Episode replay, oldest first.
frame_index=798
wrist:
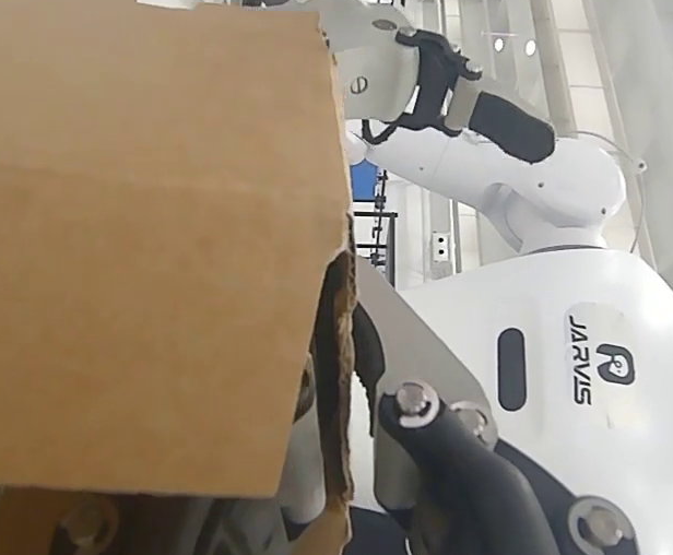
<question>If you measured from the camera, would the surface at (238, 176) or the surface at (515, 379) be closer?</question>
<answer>the surface at (238, 176)</answer>
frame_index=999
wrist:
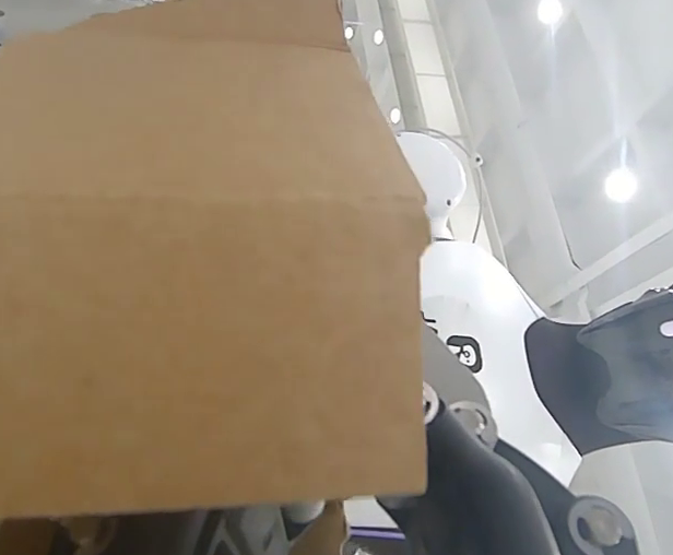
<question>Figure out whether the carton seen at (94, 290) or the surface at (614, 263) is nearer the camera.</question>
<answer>the carton seen at (94, 290)</answer>
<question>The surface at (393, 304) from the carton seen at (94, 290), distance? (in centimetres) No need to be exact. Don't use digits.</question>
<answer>three centimetres</answer>
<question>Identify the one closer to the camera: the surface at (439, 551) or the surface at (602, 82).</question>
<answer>the surface at (439, 551)</answer>
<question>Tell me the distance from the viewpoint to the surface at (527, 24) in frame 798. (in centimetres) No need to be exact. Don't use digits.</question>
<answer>five hundred eighty-four centimetres</answer>
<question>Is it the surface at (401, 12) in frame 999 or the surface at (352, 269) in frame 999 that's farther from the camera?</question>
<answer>the surface at (401, 12) in frame 999</answer>
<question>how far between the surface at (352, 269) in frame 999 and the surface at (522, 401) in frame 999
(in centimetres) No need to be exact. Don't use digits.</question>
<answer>forty-three centimetres</answer>
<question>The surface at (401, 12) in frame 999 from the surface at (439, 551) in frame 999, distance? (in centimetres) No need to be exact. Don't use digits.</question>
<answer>six hundred fifty-five centimetres</answer>
